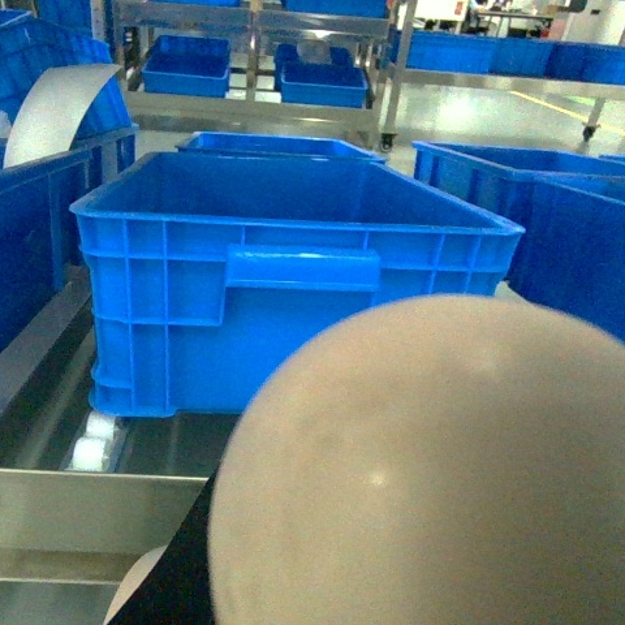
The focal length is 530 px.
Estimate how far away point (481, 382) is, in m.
0.068
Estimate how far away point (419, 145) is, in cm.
107.8
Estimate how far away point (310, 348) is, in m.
0.086
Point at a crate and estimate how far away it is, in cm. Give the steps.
Pixel: (219, 270)
Edge pixels: (93, 288), (508, 265)
Apparent span = √((508 - 93)² + (288 - 265)²) = 416 px
True span ≈ 29.8 cm
Distance = focal length × true span / apparent span = 530 × 29.8 / 416 = 38.0 cm
